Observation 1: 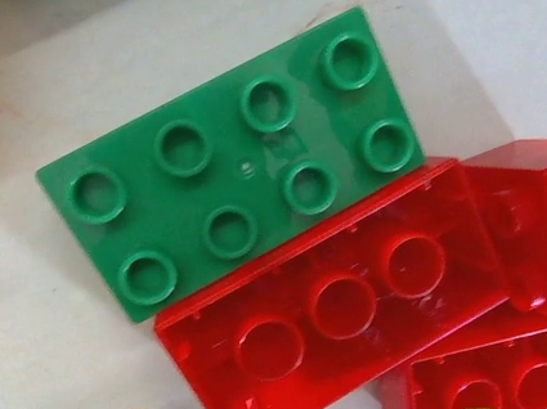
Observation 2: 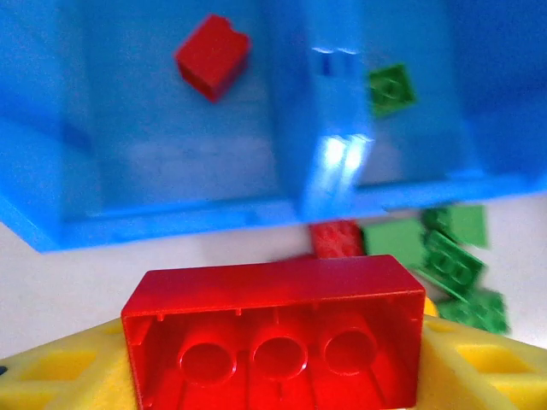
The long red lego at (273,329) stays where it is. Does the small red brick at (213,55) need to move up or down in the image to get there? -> Down
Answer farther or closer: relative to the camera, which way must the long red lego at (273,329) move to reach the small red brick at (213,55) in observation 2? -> Farther
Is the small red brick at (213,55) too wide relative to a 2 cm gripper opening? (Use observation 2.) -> Yes
